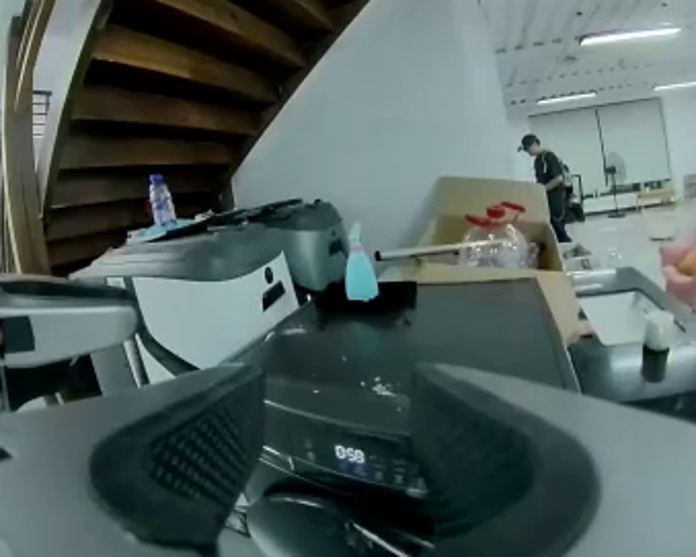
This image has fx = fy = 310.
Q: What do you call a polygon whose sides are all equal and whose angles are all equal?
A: It is called a regular polygon.
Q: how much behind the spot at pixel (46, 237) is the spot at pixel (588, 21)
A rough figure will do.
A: 0.89 meters.
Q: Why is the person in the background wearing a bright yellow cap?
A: The person's cap is actually dark, not bright yellow.
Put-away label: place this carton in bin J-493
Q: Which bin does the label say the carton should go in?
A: J-493
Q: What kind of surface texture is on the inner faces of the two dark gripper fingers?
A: A raised grid-like texture
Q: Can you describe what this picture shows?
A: A gripper faces a glossy black appliance with a lit display, with a light blue bottle, a cardboard box, wooden stairs and a person in dark clothes beyond it.
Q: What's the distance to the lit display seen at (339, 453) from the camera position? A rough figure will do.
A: 0.42 meters.
